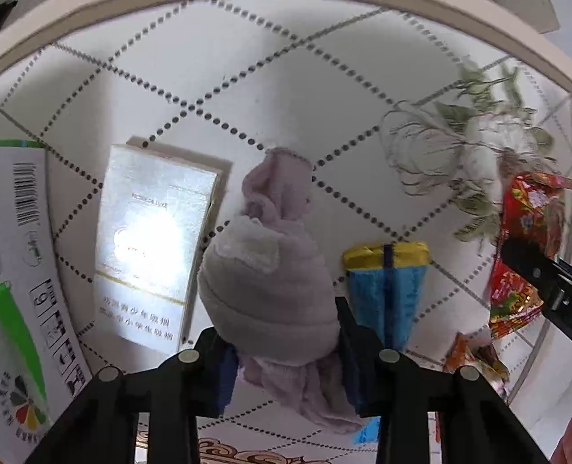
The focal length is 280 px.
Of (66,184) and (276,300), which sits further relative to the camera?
(66,184)

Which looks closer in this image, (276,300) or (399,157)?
(276,300)

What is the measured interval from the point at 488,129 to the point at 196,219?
0.169 meters

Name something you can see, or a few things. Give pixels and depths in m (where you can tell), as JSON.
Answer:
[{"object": "patterned table mat", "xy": [195, 75], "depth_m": 0.107}, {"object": "silver cigarette box", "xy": [154, 241], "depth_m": 0.117}, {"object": "bundled lilac sock", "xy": [271, 281], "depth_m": 0.083}, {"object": "barcode", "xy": [26, 193]}]

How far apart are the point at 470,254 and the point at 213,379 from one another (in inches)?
6.01

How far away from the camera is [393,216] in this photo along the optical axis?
130 millimetres

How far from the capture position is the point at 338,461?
18.1 centimetres

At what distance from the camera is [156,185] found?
0.112 m

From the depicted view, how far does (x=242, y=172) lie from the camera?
0.119 m

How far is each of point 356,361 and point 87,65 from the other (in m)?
0.182

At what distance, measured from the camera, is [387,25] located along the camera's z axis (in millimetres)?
106

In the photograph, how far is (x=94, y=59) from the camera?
97 millimetres

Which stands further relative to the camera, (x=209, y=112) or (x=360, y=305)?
(x=360, y=305)

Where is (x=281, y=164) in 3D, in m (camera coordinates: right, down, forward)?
(-0.002, -0.029, 0.114)

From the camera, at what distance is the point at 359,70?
0.367ft

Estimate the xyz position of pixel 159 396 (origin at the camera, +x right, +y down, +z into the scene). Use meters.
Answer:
(-0.033, 0.042, 0.056)

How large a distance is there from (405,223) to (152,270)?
128mm

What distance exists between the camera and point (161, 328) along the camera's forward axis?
0.130 m
